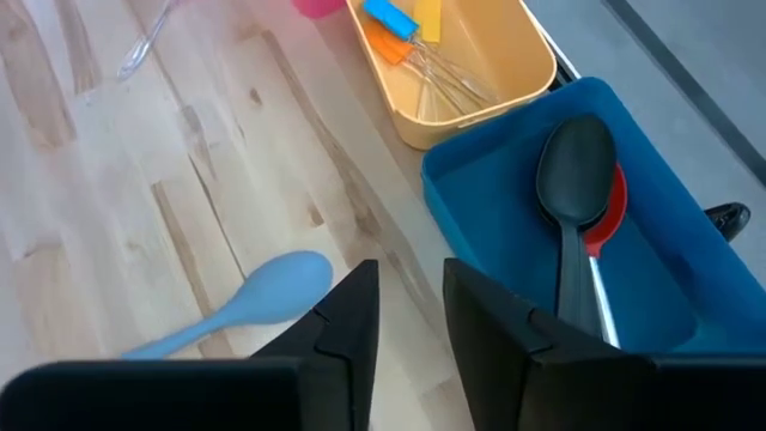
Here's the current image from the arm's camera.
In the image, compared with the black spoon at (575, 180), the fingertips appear lower.
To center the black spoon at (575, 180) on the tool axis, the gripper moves 15.9 centimetres right and 3.6 centimetres down.
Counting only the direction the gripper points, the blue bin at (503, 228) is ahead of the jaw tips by 24.3 centimetres.
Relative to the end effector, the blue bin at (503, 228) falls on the right.
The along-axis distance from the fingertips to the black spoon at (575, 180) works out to 23.3 centimetres.
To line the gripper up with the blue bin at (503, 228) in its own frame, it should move 10.4 centimetres right and 8.5 centimetres down.
